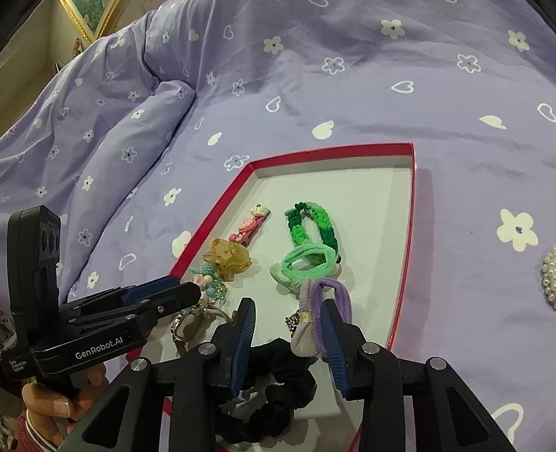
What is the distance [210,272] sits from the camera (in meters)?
0.22

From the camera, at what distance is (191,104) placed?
630 millimetres

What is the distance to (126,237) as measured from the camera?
407mm

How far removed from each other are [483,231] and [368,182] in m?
0.12

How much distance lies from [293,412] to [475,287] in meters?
0.14

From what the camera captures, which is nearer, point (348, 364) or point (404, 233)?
point (348, 364)

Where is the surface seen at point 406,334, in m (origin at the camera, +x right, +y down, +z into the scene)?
(0.079, 0.065, 0.116)

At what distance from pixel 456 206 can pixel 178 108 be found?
2.362ft

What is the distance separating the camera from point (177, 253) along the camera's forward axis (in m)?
0.29

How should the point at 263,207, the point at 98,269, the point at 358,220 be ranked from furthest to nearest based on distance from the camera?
the point at 98,269 → the point at 263,207 → the point at 358,220

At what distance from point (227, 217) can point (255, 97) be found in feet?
1.05

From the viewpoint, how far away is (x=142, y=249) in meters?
0.34

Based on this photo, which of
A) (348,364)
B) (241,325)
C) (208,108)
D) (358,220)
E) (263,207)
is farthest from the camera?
(208,108)

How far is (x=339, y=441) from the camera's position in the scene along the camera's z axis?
8.6 cm

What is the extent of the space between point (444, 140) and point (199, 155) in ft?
1.42

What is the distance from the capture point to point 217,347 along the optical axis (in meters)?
0.08

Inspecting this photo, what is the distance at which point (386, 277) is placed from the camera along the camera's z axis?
0.15m

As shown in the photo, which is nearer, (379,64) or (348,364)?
(348,364)

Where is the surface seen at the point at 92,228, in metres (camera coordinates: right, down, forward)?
(-0.484, -0.004, 0.464)

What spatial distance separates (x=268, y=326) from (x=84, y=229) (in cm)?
57.6

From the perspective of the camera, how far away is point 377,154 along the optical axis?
0.722 ft

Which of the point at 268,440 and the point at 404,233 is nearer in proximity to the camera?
the point at 268,440

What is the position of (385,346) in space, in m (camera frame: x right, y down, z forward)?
(0.065, 0.072, 0.116)
